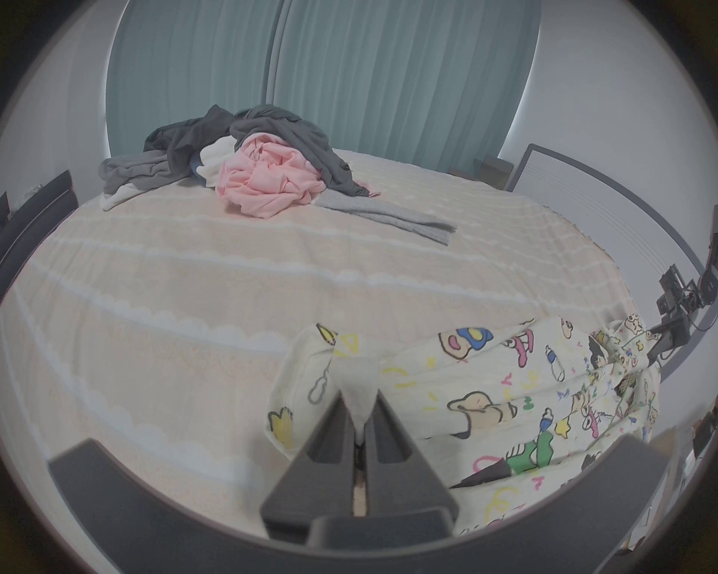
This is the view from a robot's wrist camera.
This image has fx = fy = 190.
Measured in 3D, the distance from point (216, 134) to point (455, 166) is 168.1 cm.
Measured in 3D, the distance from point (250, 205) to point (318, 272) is 14.4 cm.
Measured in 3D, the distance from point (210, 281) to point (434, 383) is 18.6 cm.
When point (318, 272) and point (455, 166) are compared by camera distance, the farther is point (455, 166).
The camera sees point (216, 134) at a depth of 24.6 cm.
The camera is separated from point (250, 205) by 22.0 cm.
